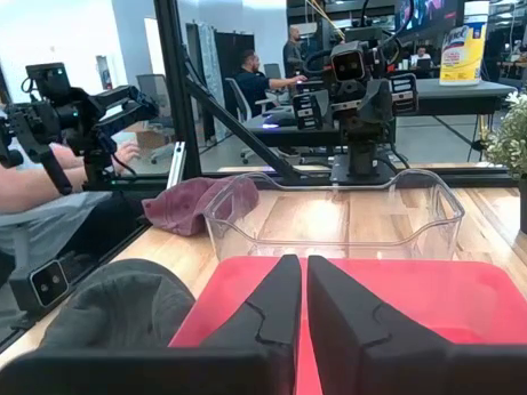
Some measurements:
Tell the distance of the fingers tips to the dark grey hat near (x=124, y=313). [millimeters]

about 301 mm

